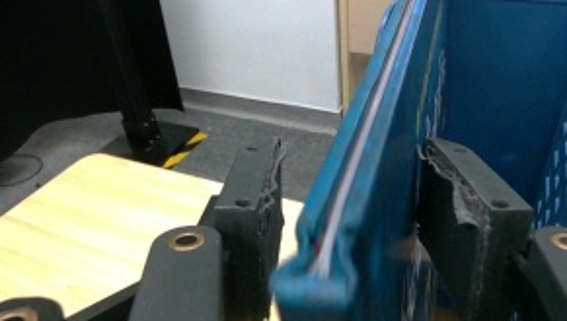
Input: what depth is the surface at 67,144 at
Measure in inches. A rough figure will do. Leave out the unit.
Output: 71
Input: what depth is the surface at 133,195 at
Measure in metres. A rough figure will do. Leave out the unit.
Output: 0.53
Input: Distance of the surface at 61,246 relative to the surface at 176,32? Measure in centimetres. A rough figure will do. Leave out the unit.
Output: 144
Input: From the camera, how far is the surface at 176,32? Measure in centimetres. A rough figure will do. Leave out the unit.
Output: 176
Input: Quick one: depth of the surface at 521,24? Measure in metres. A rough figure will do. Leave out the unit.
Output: 0.21
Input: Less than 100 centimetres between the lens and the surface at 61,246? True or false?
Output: True.
